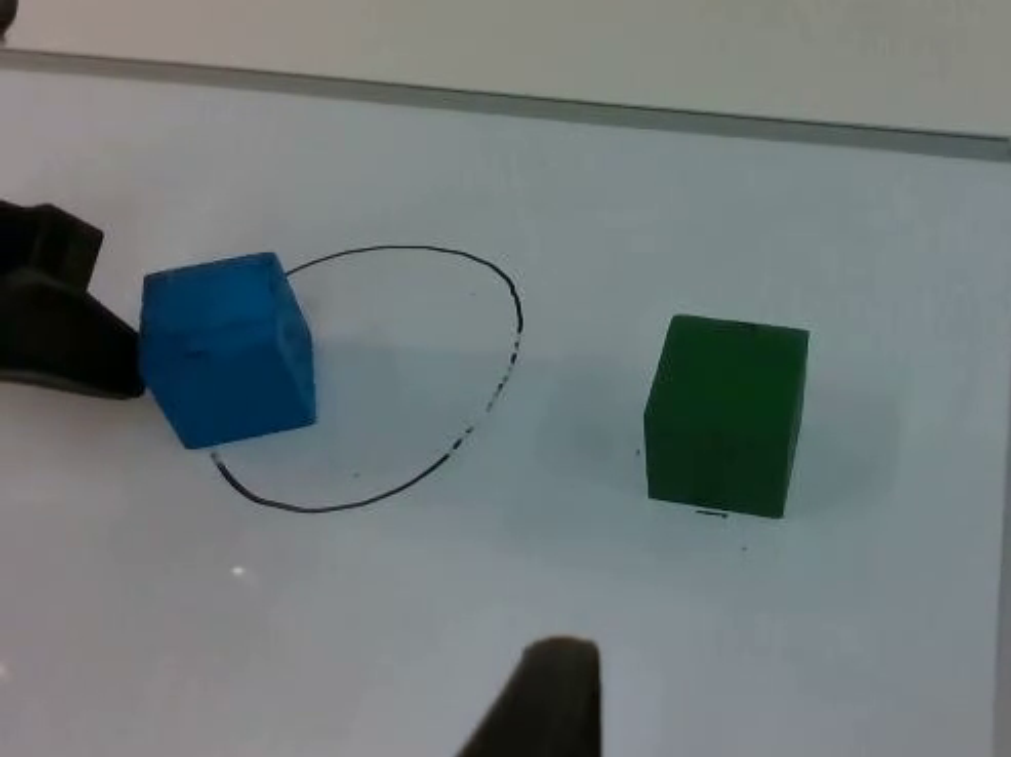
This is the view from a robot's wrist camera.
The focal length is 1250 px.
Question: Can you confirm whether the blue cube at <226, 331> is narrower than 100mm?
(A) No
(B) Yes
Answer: B

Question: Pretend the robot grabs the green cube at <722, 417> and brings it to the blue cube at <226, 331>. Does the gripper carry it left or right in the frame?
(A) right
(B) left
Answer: B

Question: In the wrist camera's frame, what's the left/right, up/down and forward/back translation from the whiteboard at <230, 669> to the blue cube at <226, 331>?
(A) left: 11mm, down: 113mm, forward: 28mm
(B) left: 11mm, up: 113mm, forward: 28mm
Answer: B

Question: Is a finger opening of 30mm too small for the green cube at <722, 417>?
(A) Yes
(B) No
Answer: A

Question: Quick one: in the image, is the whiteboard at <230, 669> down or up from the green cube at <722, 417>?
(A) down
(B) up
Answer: A

